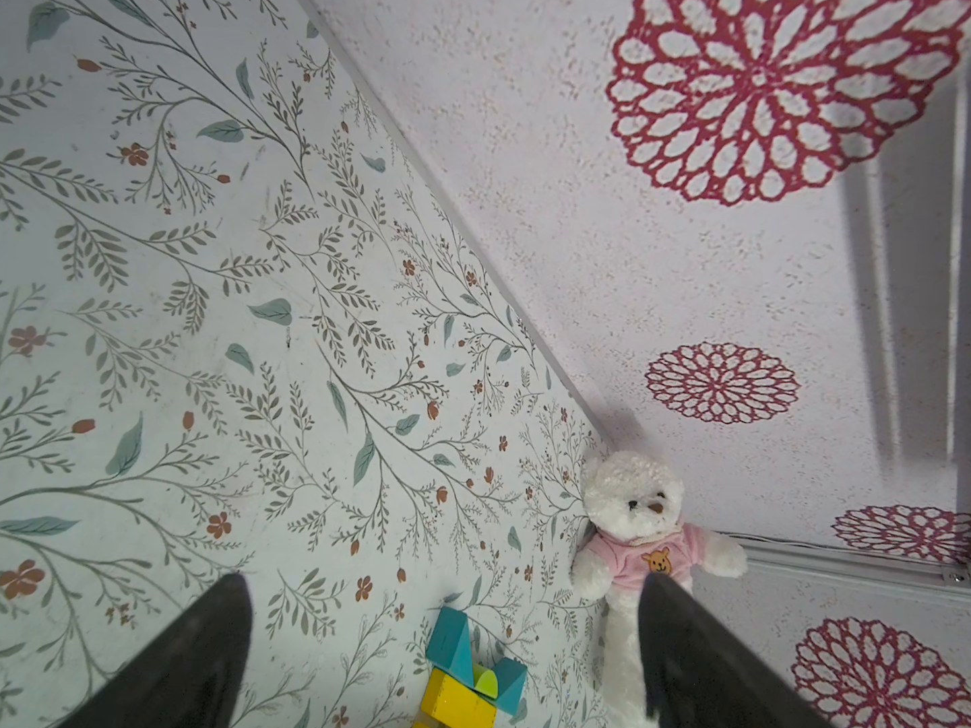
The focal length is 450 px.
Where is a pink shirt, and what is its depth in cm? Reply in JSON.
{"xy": [668, 555], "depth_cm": 58.5}
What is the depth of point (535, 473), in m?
0.550
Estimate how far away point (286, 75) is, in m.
0.356
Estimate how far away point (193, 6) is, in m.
0.305
